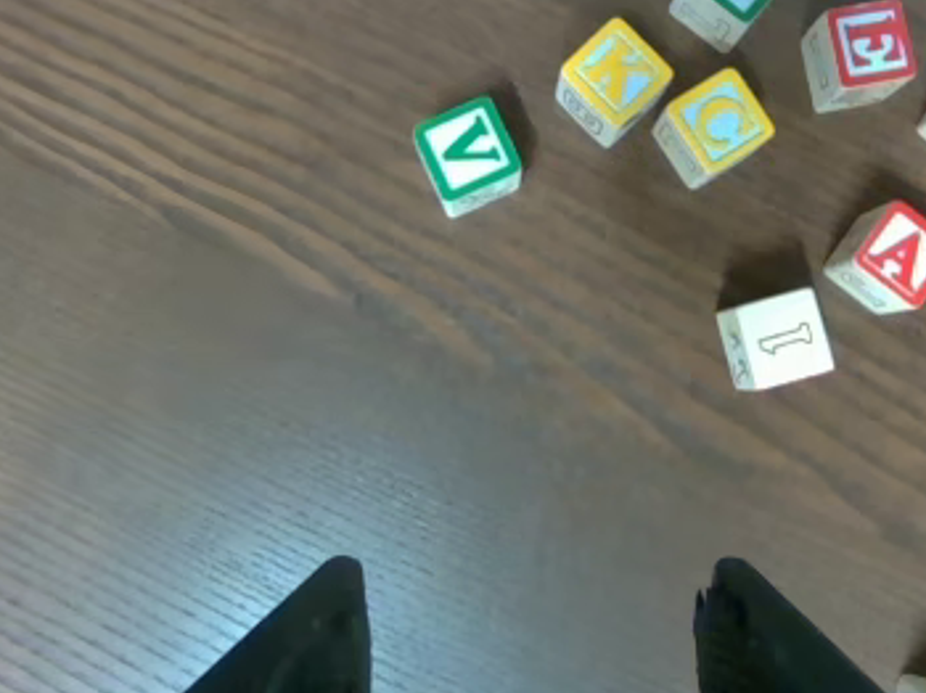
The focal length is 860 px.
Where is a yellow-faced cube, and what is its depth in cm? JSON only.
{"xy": [713, 130], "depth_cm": 30.6}
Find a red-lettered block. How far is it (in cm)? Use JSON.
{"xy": [895, 255], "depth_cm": 30.5}
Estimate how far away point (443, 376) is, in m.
0.33
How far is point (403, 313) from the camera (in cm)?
32.7
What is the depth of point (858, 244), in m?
0.31
